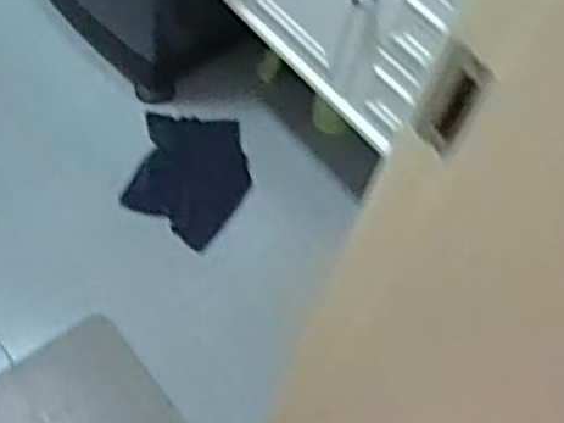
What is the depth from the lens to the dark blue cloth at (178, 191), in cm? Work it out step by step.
Edge pixels: (236, 120), (194, 251)
Actual size across the line of sight: about 28.8 cm
Apparent size = sqrt((236 - 194)^2 + (251 - 120)^2) = 138 px
Focal length: about 840 px
Depth = focal length * actual size / apparent size = 840 * 28.8 / 138 = 175.3 cm
